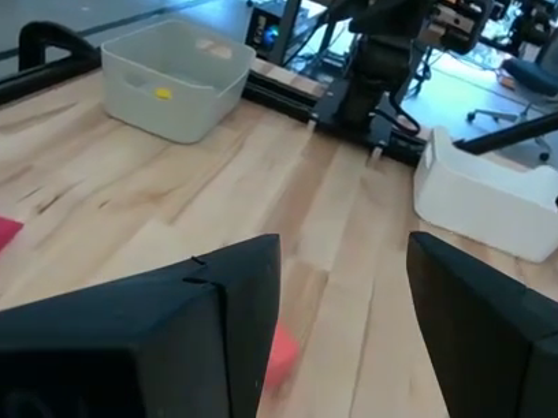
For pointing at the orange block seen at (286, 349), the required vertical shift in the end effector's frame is down.
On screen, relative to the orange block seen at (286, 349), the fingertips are higher.
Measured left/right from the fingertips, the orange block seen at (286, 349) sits 0.9in to the left.
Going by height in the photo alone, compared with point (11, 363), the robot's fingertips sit higher.
